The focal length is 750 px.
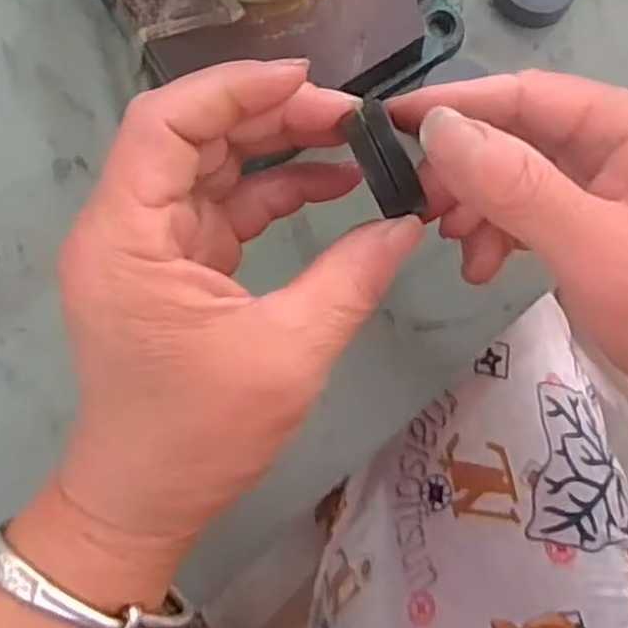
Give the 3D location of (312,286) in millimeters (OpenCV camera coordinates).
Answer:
(0, -9, 191)

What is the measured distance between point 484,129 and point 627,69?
0.156 meters

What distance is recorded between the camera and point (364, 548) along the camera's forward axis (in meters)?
0.364

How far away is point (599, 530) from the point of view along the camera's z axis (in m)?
0.332

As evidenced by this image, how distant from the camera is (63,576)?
20.0 cm

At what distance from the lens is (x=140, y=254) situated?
0.568 feet

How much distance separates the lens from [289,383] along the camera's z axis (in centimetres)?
18.7

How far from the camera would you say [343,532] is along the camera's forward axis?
37.7cm

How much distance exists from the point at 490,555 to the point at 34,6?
29.4 cm

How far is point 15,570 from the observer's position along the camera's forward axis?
0.202 m

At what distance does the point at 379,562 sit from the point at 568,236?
0.225m

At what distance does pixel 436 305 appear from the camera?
0.282 m

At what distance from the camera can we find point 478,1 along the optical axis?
0.294 m

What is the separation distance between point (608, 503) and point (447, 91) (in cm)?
21.5

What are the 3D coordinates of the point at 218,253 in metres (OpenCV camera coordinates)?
(-0.027, -0.020, 0.218)

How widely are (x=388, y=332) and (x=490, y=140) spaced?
118 mm

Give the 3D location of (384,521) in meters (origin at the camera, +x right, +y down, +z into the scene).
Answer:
(0.032, 0.086, 0.352)
